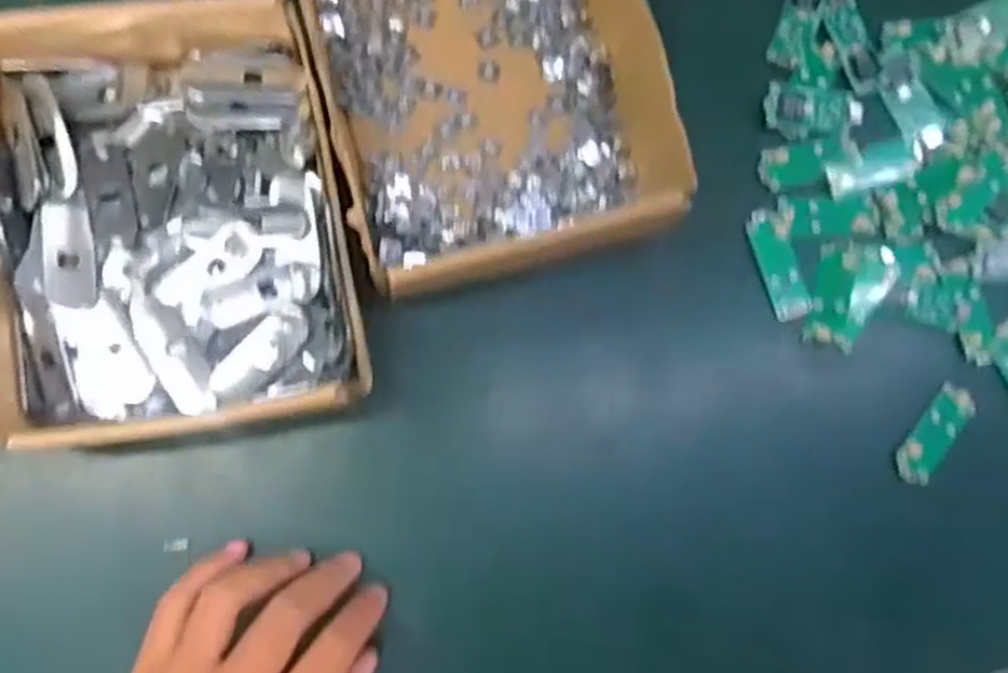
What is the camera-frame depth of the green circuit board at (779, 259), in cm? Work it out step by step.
Edge pixels: (759, 209), (798, 321)
Physical size across the view ≈ 5.9 cm
Apparent size = √((798 - 759)² + (321 - 209)²) = 119 px
Focal length ≈ 800 px
Distance from the camera = focal length × physical size / apparent size = 800 × 5.9 / 119 = 39.7 cm
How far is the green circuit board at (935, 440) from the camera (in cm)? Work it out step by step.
Edge pixels: (967, 388), (901, 481)
Physical size across the view ≈ 5.6 cm
Apparent size = √((967 - 901)² + (481 - 388)²) = 114 px
Distance from the camera = focal length × physical size / apparent size = 800 × 5.6 / 114 = 39.3 cm
